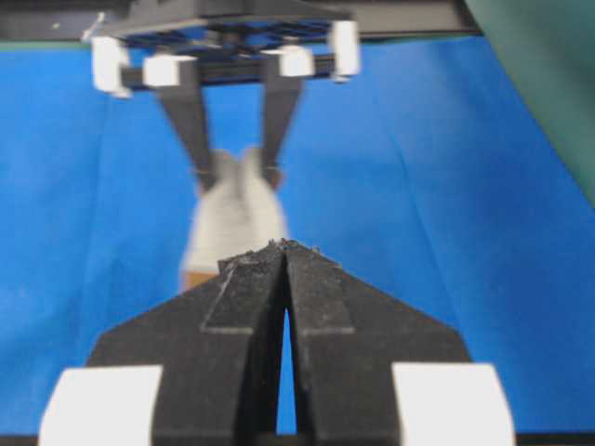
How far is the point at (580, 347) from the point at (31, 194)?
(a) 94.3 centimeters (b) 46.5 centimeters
b
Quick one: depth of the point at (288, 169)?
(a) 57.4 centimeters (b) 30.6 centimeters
a
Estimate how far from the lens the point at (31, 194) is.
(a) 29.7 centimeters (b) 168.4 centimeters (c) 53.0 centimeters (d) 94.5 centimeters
c
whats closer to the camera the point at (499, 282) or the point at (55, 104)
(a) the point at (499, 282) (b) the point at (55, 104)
a
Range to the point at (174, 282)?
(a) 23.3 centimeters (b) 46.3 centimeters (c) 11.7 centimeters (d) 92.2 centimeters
b
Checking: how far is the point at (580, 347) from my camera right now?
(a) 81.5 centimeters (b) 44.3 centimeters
b
